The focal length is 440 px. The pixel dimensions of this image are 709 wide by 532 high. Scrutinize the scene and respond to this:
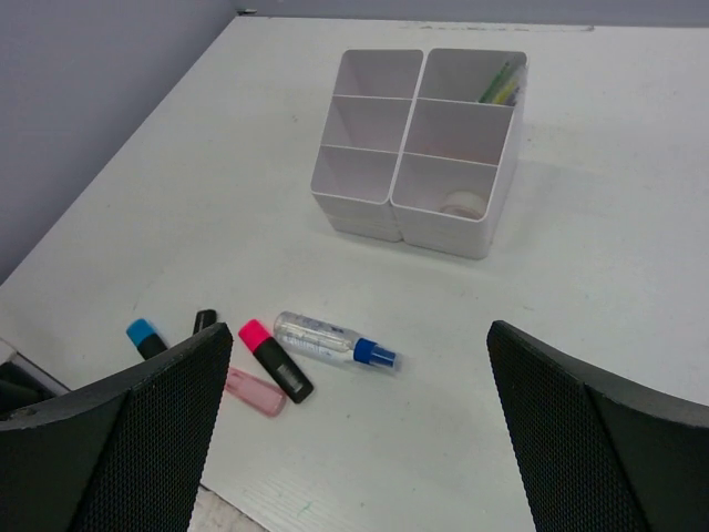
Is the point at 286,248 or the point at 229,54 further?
the point at 229,54

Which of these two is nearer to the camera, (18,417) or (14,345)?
(18,417)

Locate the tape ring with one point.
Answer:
(463, 203)

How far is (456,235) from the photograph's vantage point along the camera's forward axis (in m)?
0.418

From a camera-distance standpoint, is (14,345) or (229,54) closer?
(14,345)

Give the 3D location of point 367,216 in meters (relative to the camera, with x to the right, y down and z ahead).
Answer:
(0.004, -0.059, 0.458)

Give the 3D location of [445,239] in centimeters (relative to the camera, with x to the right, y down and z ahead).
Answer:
(8.2, -3.3, 43.3)

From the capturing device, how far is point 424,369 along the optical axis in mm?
404

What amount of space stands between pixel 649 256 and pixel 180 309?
19.81 inches

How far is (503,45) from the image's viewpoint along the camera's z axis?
0.601 metres

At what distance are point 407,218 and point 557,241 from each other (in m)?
0.152

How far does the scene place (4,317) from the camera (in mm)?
602

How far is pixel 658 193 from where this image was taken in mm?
427

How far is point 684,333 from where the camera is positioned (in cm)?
35.9

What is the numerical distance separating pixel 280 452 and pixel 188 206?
1.228ft

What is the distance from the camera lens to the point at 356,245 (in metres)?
0.497

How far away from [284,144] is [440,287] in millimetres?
329

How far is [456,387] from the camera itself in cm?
38.8
